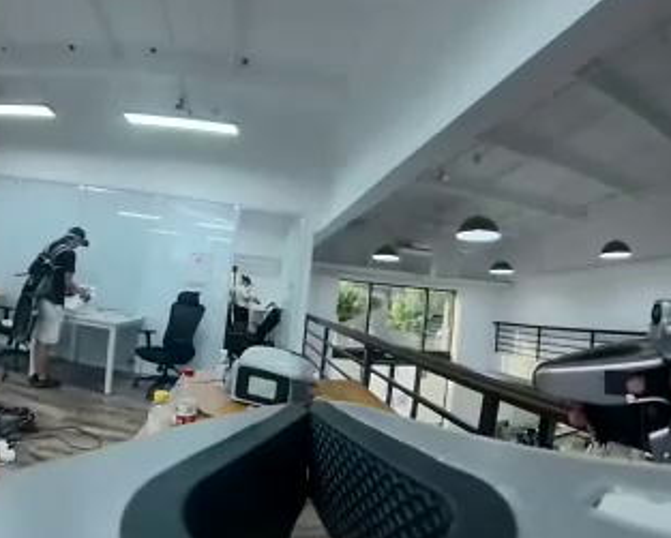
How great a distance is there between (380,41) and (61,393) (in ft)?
15.052

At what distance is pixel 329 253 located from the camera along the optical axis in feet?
22.779

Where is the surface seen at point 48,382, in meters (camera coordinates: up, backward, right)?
(-1.236, -2.549, -2.894)

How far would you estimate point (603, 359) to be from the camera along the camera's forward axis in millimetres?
219

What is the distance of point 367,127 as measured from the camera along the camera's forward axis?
278.1 centimetres

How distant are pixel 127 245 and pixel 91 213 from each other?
72.9 centimetres

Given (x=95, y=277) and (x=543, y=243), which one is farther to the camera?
(x=543, y=243)

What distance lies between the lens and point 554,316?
6830mm

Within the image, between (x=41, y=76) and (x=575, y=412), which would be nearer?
(x=575, y=412)

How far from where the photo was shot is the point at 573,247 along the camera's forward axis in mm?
6208

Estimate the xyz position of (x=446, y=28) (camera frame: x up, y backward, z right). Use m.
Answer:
(1.356, -1.529, 0.662)

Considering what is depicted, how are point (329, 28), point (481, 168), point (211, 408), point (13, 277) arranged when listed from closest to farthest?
point (211, 408) < point (329, 28) < point (13, 277) < point (481, 168)

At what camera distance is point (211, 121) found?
294.6cm

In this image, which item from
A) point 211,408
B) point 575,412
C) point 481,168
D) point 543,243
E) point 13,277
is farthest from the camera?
point 543,243

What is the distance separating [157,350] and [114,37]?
142.38 inches

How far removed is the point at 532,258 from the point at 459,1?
7290 mm

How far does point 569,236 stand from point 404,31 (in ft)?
20.740

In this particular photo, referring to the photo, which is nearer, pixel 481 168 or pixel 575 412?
pixel 575 412

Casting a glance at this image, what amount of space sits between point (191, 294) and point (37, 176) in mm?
3008

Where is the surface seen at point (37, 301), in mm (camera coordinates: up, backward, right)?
(-381, -2475, -2913)

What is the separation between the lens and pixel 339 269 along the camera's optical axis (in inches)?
273.97

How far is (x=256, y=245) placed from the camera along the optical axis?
269.96 inches

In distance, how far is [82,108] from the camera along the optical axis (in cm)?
363.8
